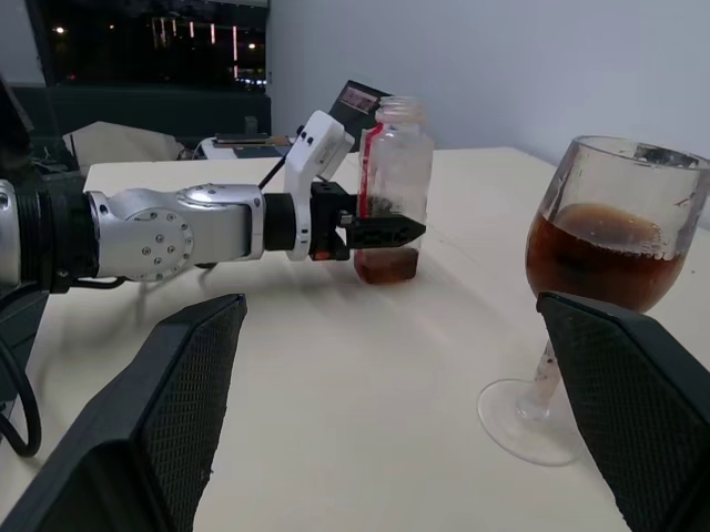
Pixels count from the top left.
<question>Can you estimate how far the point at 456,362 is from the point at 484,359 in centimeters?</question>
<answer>2.3 cm</answer>
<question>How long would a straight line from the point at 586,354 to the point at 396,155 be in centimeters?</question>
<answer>30.3 cm</answer>
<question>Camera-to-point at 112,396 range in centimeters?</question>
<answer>6.1 cm</answer>
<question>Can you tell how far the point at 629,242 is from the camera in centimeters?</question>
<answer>19.3 cm</answer>
